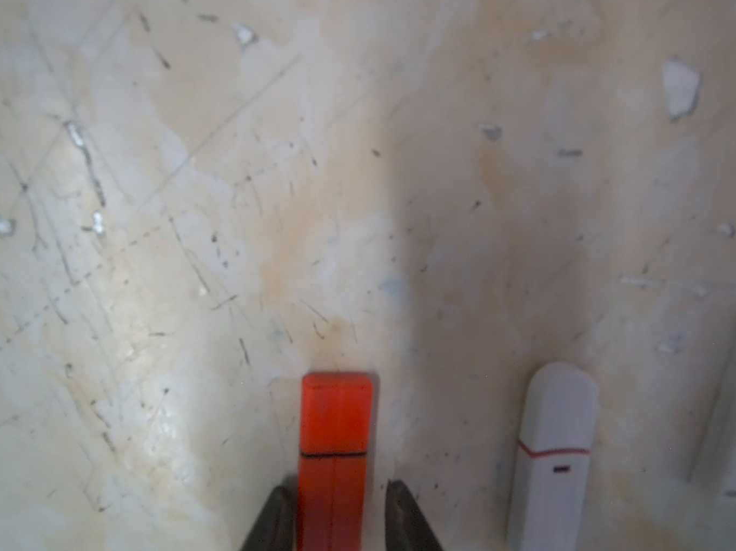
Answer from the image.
Question: Is the white rounded drive seen at (551, 468) left or right of the gripper, and by how much in inches?
Answer: Right 2.3 inches.

Question: The orange usb drive seen at (333, 484): how far above or below the gripper axis, as the wrist camera sees it in inches?
Answer: Up 0.3 inches.

Question: In the gripper frame, what is the left/right and up/down move toward the cover seen at (337, 414) in inches?
Answer: Left 0.0 inches; up 1.0 inches.

